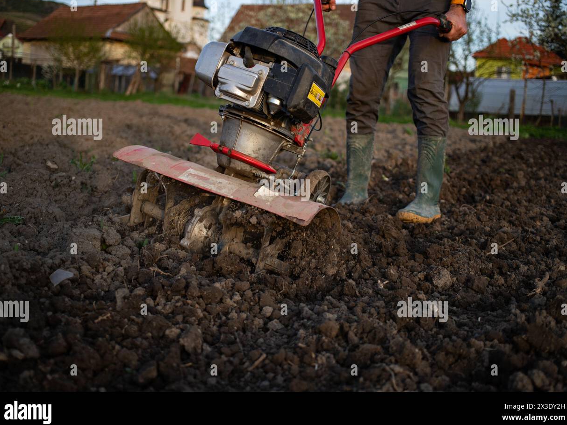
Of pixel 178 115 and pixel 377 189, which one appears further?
pixel 178 115

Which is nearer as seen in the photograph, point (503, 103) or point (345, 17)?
point (503, 103)

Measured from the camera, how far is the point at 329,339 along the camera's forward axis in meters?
2.04

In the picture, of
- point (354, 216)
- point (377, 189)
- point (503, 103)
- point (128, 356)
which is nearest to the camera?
point (128, 356)

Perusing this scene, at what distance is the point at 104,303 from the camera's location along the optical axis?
2.18 metres

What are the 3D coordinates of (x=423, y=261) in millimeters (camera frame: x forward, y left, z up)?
(2997, -839, -293)

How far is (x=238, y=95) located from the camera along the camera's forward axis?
2.64 metres

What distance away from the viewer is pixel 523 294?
101 inches

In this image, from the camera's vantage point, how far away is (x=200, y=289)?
2.38m

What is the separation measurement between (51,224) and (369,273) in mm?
2021

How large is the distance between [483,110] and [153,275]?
69.3 ft

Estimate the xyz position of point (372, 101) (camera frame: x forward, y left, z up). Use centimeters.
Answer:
(408, -73, 91)

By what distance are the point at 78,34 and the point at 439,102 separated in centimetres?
2027

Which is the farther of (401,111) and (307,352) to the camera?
(401,111)

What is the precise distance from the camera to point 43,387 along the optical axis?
1651mm

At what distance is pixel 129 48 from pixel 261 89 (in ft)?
85.1

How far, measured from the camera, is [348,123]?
4191 mm

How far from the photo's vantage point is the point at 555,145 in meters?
8.16

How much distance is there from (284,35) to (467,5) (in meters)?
1.51

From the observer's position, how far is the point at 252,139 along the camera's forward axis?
2827 millimetres

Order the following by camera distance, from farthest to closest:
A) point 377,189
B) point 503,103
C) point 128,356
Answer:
point 503,103 > point 377,189 > point 128,356

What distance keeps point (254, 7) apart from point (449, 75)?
64.3 feet
